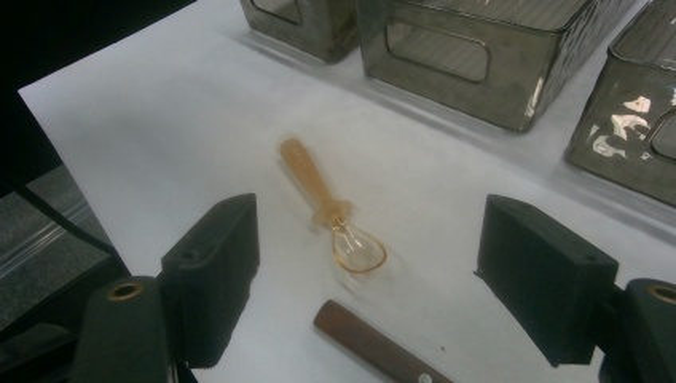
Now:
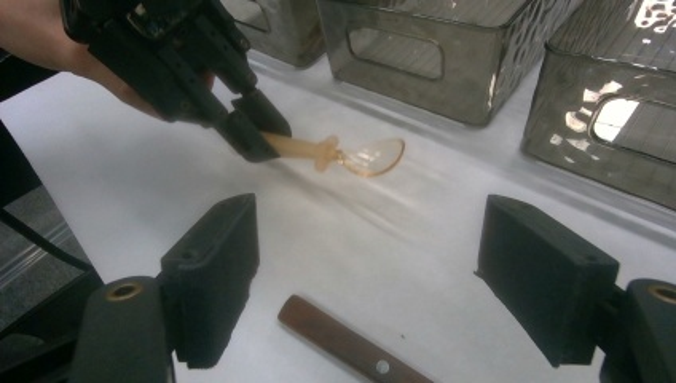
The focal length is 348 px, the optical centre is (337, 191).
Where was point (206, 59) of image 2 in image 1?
moved
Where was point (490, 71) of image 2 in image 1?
[538, 75]
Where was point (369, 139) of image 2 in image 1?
[403, 140]
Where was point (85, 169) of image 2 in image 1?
[111, 159]
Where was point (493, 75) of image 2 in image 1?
[540, 80]
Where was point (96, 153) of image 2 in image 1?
[122, 143]
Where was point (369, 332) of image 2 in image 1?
[407, 342]
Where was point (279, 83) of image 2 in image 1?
[308, 78]
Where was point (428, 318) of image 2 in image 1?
[468, 331]
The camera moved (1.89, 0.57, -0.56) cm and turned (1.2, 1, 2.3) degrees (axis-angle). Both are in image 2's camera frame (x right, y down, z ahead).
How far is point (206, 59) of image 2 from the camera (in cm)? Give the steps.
In image 1: it moved, so can't triangulate
Depth ≈ 21.8 cm
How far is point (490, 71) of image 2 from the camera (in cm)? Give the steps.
In image 1: (538, 75)
Lens distortion: small
With the camera's turn undone = (538, 75) rotated by (-1.2, -1, -2.3) degrees = (524, 76)
Shift in x = 524 - 490 = 34 px
Pixels from centre = 524 - 337 = 187 px
Depth = (focal length · move right - pixels from centre · move ahead) / shift = (348 · 1.89 - 187 · (-0.56)) / 34 = (657.72 - (-104.72)) / 34 = 762.44 / 34 = 22.4 cm
